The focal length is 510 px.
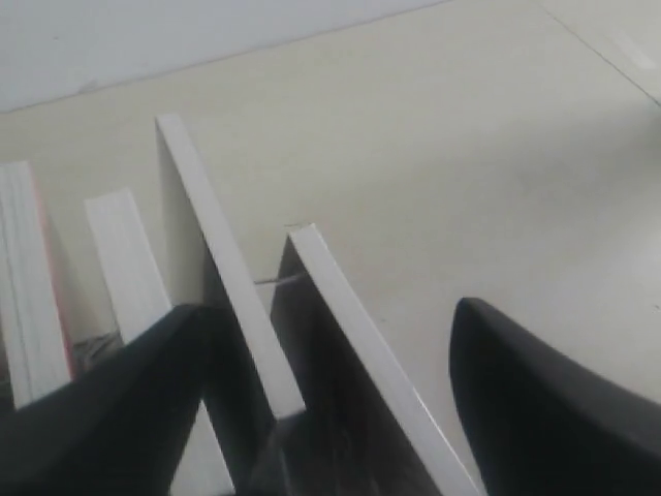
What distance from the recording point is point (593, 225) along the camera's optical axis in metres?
0.49

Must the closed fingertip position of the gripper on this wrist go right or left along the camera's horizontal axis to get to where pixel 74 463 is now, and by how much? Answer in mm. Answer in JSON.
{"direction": "left", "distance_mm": 30}

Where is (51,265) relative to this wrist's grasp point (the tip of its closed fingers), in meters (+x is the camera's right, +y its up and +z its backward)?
(-0.105, 0.017, -0.071)

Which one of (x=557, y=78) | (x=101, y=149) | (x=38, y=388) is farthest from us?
(x=557, y=78)

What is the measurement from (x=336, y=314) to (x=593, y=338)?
0.32 metres

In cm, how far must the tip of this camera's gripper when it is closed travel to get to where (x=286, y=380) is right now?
6.0

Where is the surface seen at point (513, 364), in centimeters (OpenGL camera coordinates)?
(3.2, -2.4, -8.8)

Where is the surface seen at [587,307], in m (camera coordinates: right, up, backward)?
(0.219, -0.070, -0.435)

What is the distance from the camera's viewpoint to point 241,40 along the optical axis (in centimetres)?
57.7

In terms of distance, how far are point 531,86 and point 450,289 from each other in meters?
0.31

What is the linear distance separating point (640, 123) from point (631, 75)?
0.288 ft

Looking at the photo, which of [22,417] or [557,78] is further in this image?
[557,78]

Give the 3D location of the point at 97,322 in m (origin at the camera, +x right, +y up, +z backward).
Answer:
(-0.175, -0.074, -0.388)

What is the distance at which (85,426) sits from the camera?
0.07 meters

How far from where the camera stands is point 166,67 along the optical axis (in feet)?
1.82

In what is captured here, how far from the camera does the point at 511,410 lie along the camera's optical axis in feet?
0.29

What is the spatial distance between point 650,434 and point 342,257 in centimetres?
37.9

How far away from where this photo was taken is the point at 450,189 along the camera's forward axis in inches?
19.61

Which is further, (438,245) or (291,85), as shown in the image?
(291,85)

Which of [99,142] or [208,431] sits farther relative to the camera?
[99,142]

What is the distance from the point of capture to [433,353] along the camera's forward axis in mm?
398

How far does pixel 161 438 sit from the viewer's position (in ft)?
0.29

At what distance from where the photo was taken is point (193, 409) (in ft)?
0.36

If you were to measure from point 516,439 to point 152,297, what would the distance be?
0.438 feet

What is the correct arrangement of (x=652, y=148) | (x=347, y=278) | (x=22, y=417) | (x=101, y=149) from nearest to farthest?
(x=22, y=417) < (x=347, y=278) < (x=101, y=149) < (x=652, y=148)

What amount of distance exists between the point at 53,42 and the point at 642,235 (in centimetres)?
57.8

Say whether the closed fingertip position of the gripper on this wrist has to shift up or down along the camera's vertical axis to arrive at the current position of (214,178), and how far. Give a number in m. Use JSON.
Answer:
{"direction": "up", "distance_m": 0.076}
